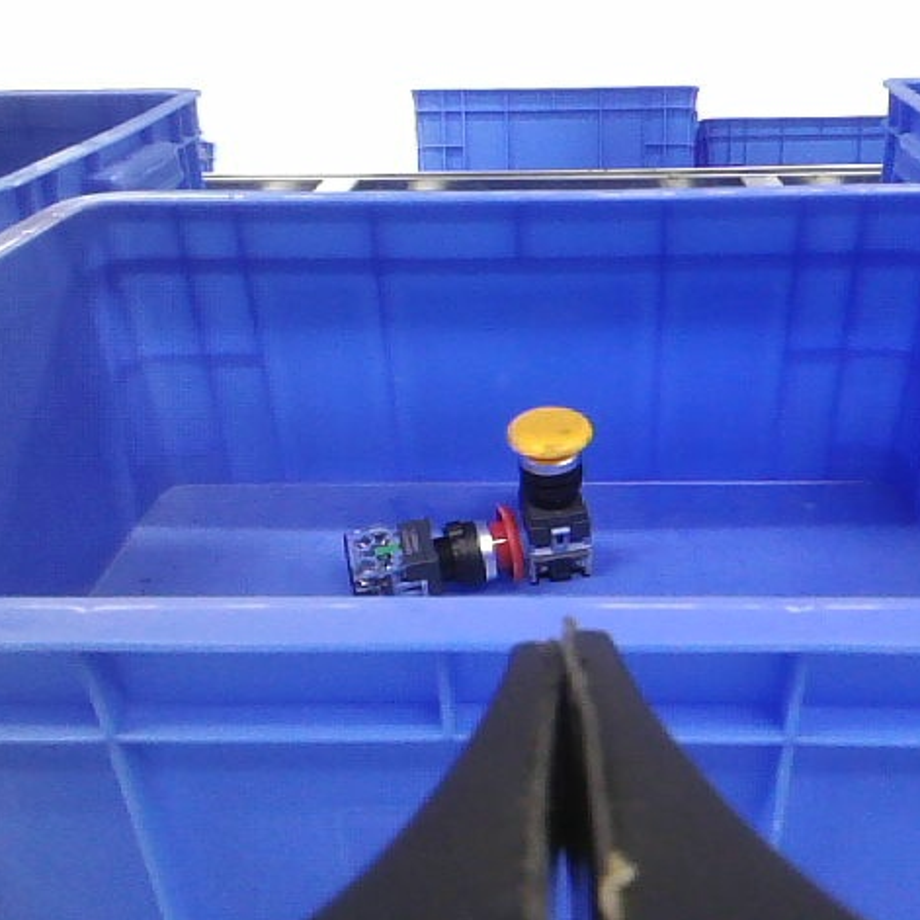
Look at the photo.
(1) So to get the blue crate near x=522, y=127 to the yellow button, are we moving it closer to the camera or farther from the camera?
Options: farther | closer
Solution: closer
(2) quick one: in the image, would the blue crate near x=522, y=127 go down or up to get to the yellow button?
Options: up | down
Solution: down
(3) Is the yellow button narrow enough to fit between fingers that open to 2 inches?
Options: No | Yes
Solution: Yes
